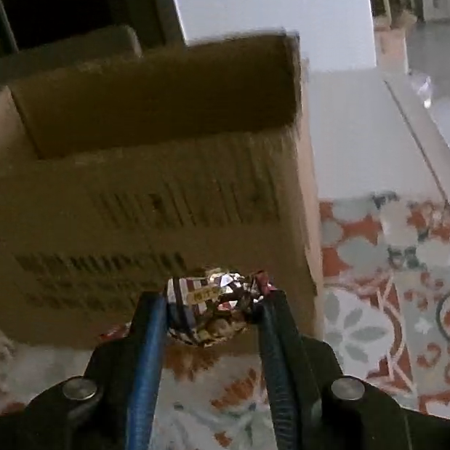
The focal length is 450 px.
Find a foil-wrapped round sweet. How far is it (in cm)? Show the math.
Position in the image: (211, 307)
Endpoints: (217, 269), (222, 341)
Apparent size = √((222 - 217)² + (341 - 269)²) = 72 px
Actual size ≈ 2.0 cm
Distance = focal length × actual size / apparent size = 450 × 2.0 / 72 = 12.5 cm
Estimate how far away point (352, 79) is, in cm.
56.5
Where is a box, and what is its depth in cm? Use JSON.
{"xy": [118, 176], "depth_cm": 18.8}
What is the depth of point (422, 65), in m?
2.344
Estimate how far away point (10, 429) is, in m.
0.065
